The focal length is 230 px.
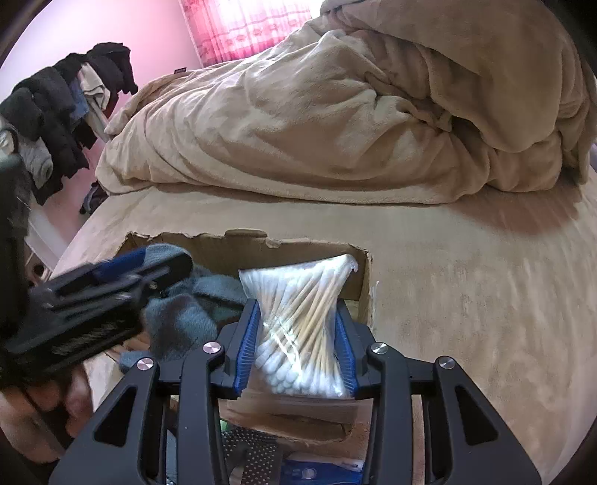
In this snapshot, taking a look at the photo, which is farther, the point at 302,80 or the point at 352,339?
the point at 302,80

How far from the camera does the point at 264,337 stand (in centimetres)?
10.1

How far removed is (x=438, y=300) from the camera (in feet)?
0.59

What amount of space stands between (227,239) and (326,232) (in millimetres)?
124

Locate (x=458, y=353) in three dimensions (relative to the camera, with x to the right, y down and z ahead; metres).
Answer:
(0.137, 0.091, 0.141)

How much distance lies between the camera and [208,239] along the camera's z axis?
7.31 inches

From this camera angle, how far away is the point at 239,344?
0.08 meters

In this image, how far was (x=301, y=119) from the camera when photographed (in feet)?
0.77

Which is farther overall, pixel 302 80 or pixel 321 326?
pixel 302 80

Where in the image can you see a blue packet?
[320,470]

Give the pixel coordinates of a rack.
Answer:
(56, 108)

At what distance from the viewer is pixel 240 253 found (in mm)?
185

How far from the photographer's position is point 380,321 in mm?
182

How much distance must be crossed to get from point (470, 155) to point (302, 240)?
27.2 centimetres

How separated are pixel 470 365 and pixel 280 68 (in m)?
0.38

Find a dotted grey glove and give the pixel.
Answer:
[253,455]

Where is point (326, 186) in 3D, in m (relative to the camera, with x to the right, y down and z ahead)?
(0.041, -0.077, 0.294)

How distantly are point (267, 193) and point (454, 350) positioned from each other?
0.966 feet

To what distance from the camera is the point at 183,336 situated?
0.12 meters

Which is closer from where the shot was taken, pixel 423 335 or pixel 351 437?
pixel 351 437
